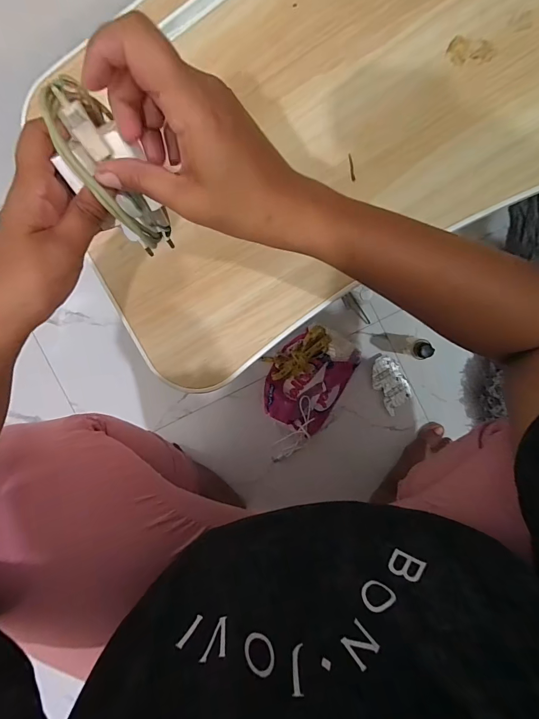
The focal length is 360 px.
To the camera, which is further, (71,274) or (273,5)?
(273,5)

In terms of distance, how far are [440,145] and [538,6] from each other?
140mm

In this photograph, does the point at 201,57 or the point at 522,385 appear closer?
the point at 522,385

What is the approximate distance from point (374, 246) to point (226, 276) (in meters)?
0.19

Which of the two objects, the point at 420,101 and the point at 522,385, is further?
the point at 420,101

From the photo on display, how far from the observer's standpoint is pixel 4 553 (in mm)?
262

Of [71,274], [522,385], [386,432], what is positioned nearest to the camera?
[71,274]

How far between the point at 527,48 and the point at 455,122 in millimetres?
85

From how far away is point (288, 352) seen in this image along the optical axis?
0.62 metres

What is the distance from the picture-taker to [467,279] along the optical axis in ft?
0.84

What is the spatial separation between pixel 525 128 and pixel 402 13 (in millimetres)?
159

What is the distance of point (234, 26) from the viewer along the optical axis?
0.36 meters

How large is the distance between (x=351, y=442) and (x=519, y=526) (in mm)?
393

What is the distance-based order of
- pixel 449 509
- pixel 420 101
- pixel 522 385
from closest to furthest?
pixel 522 385
pixel 449 509
pixel 420 101

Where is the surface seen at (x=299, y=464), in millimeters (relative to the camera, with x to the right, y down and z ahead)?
(55, 194, 659)

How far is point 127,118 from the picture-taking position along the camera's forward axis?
0.20 metres

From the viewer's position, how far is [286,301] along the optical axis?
385mm

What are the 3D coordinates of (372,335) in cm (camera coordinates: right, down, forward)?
(17.8, -4.1, 61.7)

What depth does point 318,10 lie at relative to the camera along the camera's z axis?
0.35 metres

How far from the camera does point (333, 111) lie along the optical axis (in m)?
0.36

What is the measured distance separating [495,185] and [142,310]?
0.38 metres

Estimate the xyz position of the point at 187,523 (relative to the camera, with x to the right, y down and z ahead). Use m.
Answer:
(-0.083, 0.166, 0.363)

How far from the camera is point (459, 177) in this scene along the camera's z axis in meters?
0.35
